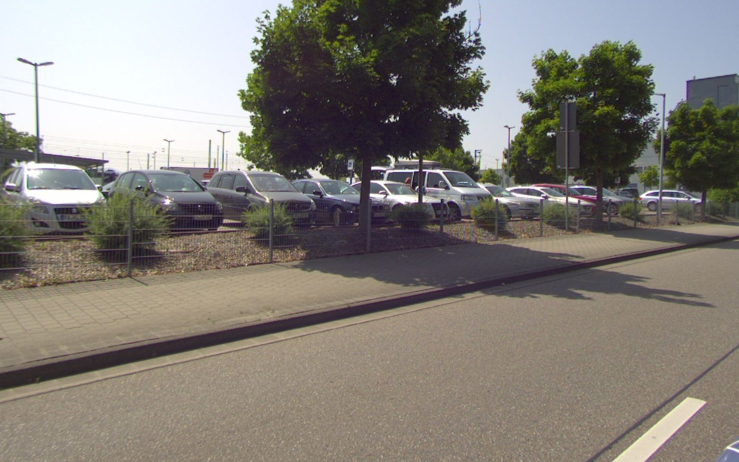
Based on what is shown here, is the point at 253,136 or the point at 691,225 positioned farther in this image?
the point at 691,225

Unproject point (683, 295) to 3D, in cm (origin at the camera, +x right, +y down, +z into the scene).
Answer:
(472, 91, 813)

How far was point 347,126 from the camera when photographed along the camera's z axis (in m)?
10.3

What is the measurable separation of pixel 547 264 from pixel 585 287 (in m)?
1.71

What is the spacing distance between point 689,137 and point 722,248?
1709 centimetres

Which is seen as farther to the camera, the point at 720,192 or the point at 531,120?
the point at 720,192

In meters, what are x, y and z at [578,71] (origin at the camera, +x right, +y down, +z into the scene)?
(7.88, -5.81, 19.53)

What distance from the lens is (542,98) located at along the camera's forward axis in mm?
20921

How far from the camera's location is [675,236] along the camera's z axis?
17420 mm

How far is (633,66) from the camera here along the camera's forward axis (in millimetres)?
18906

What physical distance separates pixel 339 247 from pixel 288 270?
2.54 m

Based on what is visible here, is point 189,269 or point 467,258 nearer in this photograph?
point 189,269

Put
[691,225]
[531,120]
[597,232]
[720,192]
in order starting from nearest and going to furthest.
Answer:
[597,232] < [531,120] < [691,225] < [720,192]

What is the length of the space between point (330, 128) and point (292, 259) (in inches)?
107

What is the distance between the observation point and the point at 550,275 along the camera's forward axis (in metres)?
9.78

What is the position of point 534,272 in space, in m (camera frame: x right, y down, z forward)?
(2.99, 0.71, 9.62)

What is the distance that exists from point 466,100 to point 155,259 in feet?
28.6

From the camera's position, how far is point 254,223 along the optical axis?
8810 mm

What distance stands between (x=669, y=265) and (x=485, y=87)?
232 inches

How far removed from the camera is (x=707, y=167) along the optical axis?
28074 millimetres

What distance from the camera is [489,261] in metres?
10.4

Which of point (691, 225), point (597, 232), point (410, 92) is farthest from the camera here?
point (691, 225)

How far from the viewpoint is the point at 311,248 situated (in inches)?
410
